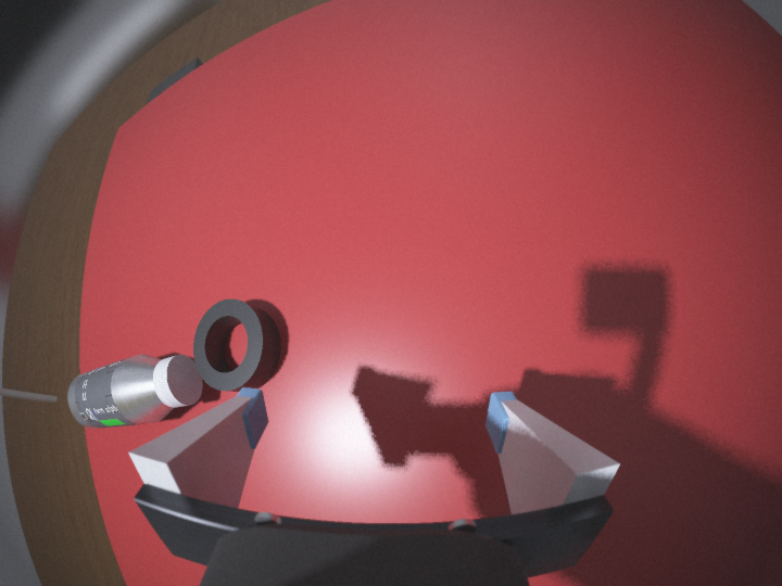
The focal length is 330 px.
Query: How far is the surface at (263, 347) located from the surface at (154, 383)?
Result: 7 centimeters.
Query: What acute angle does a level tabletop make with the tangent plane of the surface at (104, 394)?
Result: 8°.
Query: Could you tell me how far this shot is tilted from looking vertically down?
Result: 20°.
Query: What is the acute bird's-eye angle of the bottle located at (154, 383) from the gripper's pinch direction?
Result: 14°.
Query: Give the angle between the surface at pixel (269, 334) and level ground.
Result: 90°.
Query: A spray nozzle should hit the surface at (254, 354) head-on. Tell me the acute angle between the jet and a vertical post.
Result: 2°.
